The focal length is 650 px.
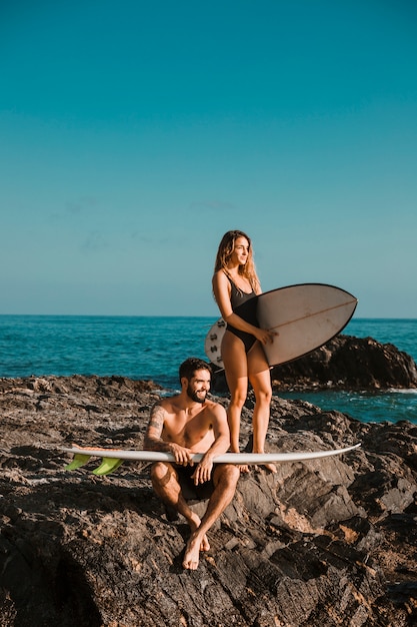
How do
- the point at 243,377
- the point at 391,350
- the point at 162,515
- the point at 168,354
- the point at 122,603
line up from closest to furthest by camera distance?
the point at 122,603
the point at 162,515
the point at 243,377
the point at 391,350
the point at 168,354

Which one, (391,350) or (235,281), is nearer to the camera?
(235,281)

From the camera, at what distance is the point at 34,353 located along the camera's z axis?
135 ft

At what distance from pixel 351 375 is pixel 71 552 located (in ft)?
68.3

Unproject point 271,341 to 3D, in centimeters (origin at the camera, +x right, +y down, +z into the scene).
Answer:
(60, 26, 622)

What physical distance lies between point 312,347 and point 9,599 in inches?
145

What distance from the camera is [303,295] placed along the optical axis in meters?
6.78

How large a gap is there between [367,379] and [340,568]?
19316 mm

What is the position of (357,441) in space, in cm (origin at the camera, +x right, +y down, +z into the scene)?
(221, 189, 968)

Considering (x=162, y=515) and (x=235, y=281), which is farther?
(x=235, y=281)

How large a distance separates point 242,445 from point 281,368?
17.3 meters

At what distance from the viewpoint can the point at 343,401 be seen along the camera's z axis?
20.7 metres

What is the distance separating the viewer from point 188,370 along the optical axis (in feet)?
16.4

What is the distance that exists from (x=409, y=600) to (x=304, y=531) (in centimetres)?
121

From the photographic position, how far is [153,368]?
109 ft

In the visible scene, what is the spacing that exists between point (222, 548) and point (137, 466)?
5.49ft

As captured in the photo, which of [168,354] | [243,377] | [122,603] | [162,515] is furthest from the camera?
[168,354]

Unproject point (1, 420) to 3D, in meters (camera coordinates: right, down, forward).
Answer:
(-2.85, 1.46, 8.95)

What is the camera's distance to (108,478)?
587cm

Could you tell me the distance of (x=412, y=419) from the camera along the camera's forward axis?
1806cm

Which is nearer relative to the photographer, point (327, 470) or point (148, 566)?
point (148, 566)

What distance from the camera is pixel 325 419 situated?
1045cm

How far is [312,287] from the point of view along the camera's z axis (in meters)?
6.84
